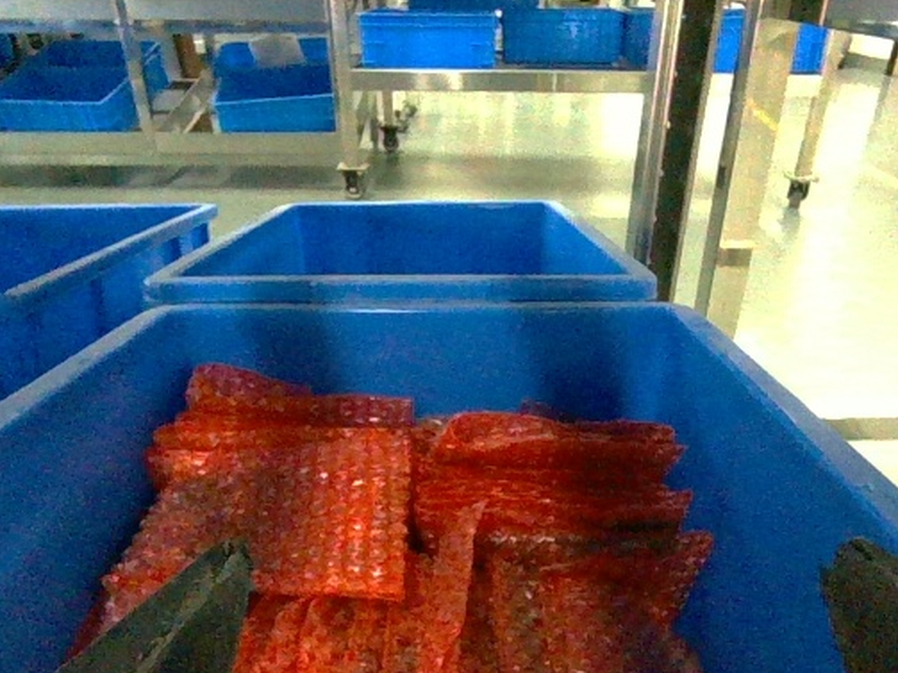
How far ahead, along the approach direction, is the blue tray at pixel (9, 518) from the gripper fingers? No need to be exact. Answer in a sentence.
In the pointing direction, the distance still to close between the jaws and the blue tray at pixel (9, 518) is 14 centimetres.
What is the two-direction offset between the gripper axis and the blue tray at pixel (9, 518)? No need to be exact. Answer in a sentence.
In the gripper's frame, pointing the fingers straight at the blue tray at pixel (9, 518) calls for a shift of 20 centimetres left and 11 centimetres down.
